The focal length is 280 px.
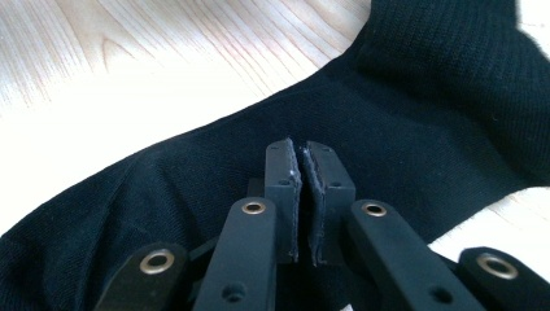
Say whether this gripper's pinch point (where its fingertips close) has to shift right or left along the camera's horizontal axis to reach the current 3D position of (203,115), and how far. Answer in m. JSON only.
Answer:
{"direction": "left", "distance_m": 0.042}

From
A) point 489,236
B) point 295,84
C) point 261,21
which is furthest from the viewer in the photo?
point 261,21

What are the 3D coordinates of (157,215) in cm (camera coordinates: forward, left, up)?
(9.3, 3.9, -2.0)

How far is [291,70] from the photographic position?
0.481ft

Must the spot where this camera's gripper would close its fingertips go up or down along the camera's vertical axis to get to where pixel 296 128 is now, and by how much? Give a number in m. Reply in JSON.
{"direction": "up", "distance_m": 0.019}

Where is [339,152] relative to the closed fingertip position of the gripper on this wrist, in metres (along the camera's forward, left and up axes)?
(0.008, -0.019, 0.008)

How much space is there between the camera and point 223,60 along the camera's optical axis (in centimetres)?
14.8

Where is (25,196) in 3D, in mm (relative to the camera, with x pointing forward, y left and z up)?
(108, 96, -16)

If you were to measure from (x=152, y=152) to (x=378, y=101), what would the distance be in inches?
4.23

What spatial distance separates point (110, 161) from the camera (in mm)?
117

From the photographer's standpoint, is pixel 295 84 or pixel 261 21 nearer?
pixel 295 84

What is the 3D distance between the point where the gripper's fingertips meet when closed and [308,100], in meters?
0.042

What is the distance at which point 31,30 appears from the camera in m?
0.152

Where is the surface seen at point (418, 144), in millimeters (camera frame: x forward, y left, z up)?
(129, -66, 5)

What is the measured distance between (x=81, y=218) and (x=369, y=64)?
14.1cm

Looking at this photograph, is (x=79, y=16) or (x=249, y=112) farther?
(x=79, y=16)

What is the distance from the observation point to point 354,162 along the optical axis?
0.118 meters

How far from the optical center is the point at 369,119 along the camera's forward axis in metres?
0.133

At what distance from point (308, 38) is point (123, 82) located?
3.95 inches

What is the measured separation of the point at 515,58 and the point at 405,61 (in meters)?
0.043

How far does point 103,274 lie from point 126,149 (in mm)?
54

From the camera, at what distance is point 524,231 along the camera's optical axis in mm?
111

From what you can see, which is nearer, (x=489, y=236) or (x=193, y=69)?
(x=489, y=236)

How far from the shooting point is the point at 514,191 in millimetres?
120

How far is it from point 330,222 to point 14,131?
13.8 cm

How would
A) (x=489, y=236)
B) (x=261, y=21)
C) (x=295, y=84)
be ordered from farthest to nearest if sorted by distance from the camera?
(x=261, y=21) → (x=295, y=84) → (x=489, y=236)

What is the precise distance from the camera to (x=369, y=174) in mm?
110
